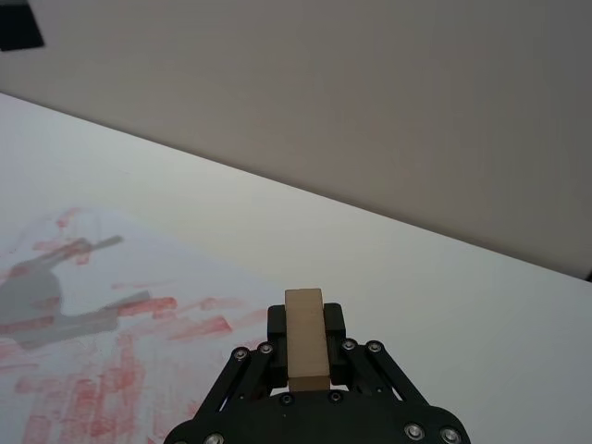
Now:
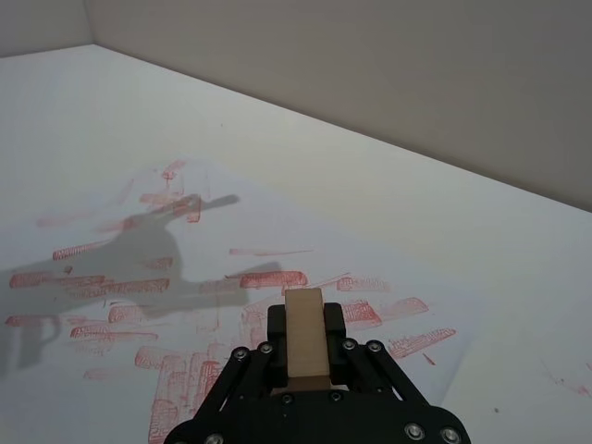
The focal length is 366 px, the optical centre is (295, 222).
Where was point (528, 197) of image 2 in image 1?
[370, 217]
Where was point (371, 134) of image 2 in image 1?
[253, 171]
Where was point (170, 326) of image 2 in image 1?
[50, 356]
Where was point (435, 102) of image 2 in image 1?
[295, 143]
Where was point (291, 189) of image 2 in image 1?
[174, 226]
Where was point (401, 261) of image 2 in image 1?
[257, 280]
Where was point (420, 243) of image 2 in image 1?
[276, 264]
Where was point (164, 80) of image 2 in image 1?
[65, 128]
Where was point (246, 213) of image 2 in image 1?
[130, 251]
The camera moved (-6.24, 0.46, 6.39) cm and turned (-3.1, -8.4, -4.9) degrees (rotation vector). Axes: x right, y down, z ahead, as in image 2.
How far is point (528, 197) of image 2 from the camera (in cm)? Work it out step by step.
Same point in image 1: (370, 217)
Lens distortion: small
With the camera's turn undone = (370, 217) rotated by (3.1, 8.4, 4.9) degrees = (429, 206)
Shift in x = 429 - 528 = -99 px
Pixels from centre = 429 - 295 = 134 px
Depth = (focal length * move right - pixels from centre * move ahead) / shift = (366 * (-6.24) - 134 * 6.39) / (-99) = (-2283.84 - 856.26) / (-99) = -3140.1 / (-99) = 31.7 cm
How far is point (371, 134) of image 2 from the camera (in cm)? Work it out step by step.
Same point in image 1: (253, 171)
Lens distortion: small
With the camera's turn undone = (253, 171) rotated by (3.1, 8.4, 4.9) degrees = (312, 150)
Shift in x = 312 - 371 = -59 px
Pixels from centre = 312 - 295 = 17 px
Depth = (focal length * move right - pixels from centre * move ahead) / shift = (366 * (-6.24) - 17 * 6.39) / (-59) = (-2283.84 - 108.63) / (-59) = -2392.47 / (-59) = 40.6 cm
